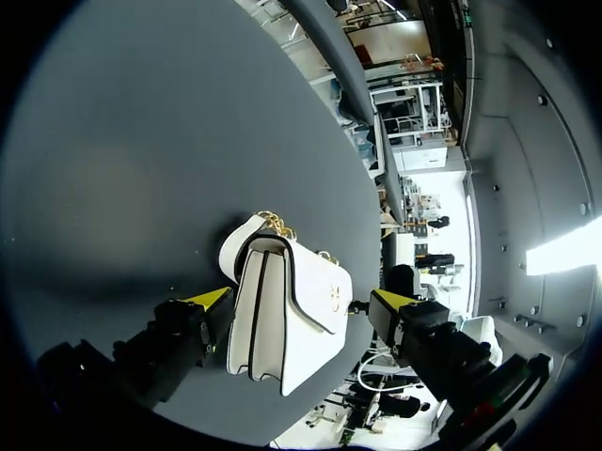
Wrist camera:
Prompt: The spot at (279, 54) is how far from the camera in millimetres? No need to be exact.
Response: Approx. 256 millimeters

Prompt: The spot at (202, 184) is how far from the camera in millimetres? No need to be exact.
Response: Approx. 156 millimeters

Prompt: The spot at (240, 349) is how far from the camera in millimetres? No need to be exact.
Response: Approx. 136 millimeters

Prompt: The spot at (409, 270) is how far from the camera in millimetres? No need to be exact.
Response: Approx. 341 millimeters

